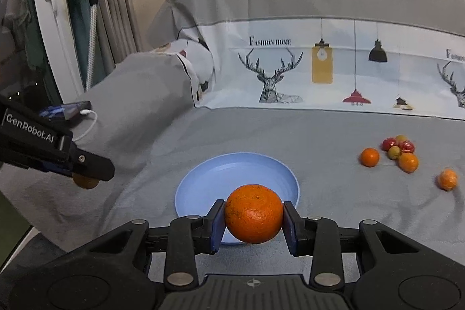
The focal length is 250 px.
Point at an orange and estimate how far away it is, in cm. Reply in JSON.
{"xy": [254, 213], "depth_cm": 12.3}
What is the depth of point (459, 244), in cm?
25.8
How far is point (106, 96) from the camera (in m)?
0.430
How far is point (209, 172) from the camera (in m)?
0.451
